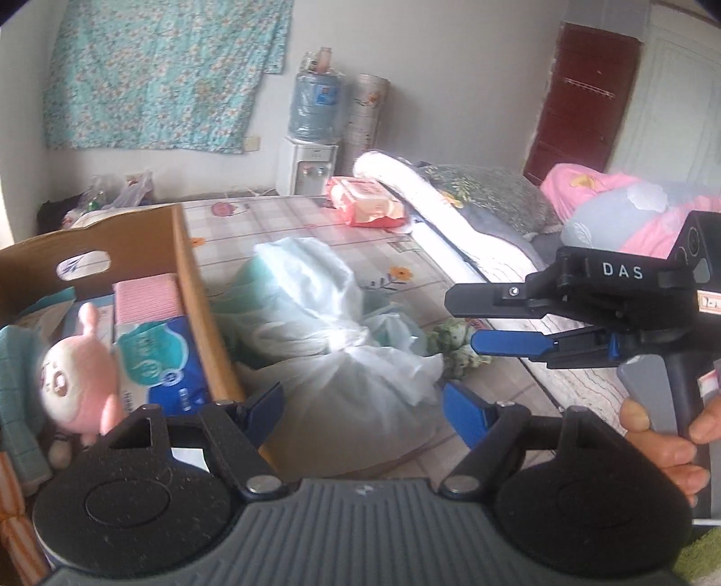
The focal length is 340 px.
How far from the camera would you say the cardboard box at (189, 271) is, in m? Approximately 0.238 meters.
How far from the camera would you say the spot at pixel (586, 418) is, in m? Approximately 0.080 meters.
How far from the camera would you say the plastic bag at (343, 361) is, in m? Approximately 0.254 meters.
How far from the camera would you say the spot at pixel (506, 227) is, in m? Approximately 0.541 meters.
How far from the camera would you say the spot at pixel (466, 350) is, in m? Approximately 0.385 meters.
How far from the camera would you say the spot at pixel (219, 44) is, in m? Approximately 1.183 meters.
